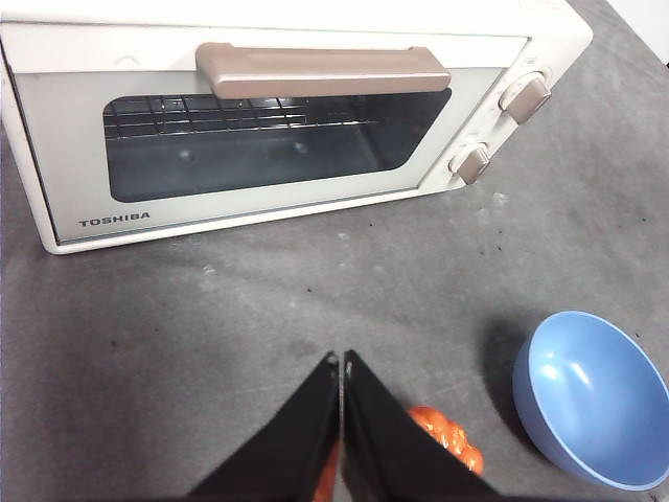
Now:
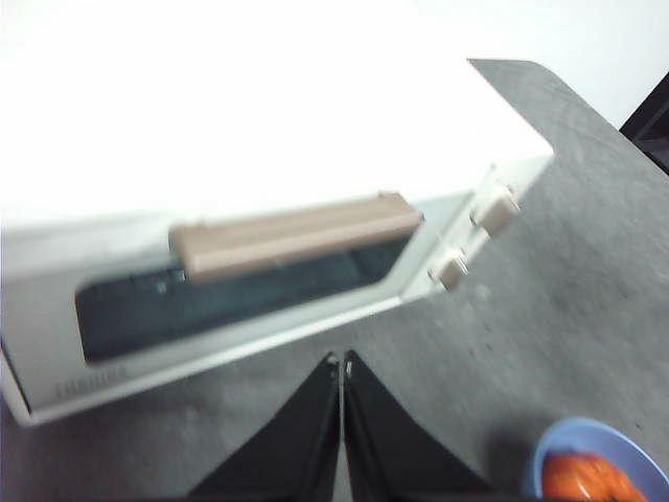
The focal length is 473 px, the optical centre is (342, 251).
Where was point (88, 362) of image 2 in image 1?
[114, 195]
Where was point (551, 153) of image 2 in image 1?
[590, 34]
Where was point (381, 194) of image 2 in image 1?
[411, 47]
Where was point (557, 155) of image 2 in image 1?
[594, 76]
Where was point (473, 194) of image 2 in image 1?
[503, 73]
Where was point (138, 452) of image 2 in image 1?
[158, 295]
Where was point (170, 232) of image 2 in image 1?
[198, 48]
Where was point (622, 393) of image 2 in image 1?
[626, 306]
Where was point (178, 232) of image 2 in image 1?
[205, 47]
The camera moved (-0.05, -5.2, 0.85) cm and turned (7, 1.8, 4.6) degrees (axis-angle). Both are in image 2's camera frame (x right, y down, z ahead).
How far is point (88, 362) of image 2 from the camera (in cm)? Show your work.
In image 1: (114, 195)
Lens distortion: small
With the camera's turn undone = (114, 195) rotated by (-7, -1.8, -4.6) degrees = (95, 272)
Shift in y = 272 - 362 = -90 px
Pixels from centre = 272 - 251 = 21 px
Depth = (focal length · move down - pixels from centre · move ahead) / shift = (473 · (-5.2) - 21 · 0.85) / (-90) = (-2459.6 - 17.85) / (-90) = -2477.45 / (-90) = 27.5 cm
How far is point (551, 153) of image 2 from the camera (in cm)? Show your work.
In image 1: (590, 34)
Lens distortion: small
With the camera's turn undone = (590, 34) rotated by (-7, -1.8, -4.6) degrees = (545, 86)
Shift in y = 86 - 153 = -67 px
Pixels from centre = 86 - 251 = -165 px
Depth = (focal length · move down - pixels from centre · move ahead) / shift = (473 · (-5.2) - (-165) · 0.85) / (-67) = (-2459.6 - (-140.25)) / (-67) = -2319.35 / (-67) = 34.6 cm
